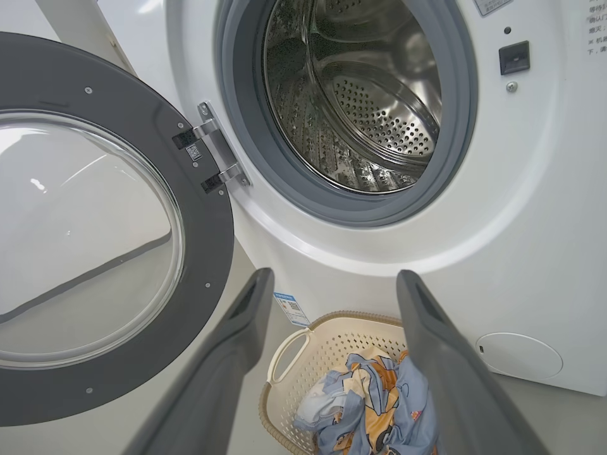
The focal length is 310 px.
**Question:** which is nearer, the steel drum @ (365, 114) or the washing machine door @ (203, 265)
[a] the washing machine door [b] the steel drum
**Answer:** [a] the washing machine door

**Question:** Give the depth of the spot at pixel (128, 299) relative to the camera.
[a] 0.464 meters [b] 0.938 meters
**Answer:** [a] 0.464 meters

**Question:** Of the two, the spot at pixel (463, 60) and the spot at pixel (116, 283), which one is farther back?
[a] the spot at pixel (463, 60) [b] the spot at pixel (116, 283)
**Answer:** [b] the spot at pixel (116, 283)

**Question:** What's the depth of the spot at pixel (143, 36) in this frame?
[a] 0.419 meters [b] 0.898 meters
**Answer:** [a] 0.419 meters

